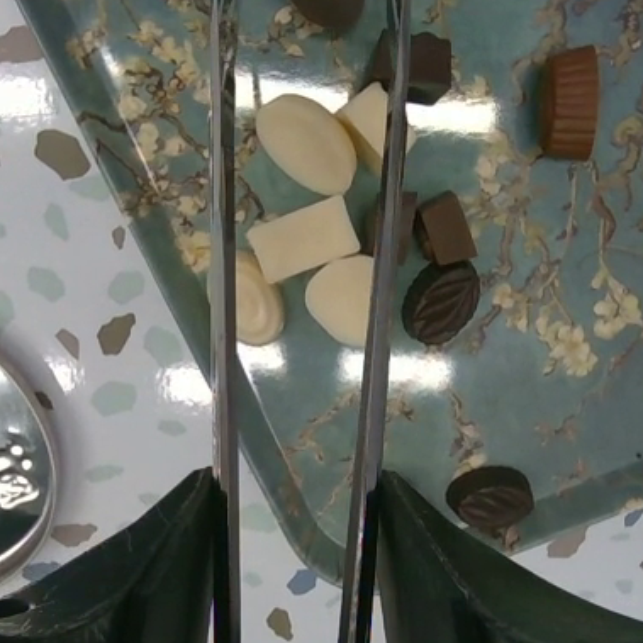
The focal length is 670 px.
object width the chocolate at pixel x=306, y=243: 21mm.
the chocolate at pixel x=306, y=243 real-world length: 36mm.
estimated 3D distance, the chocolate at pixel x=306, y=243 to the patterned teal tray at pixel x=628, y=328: 138mm.
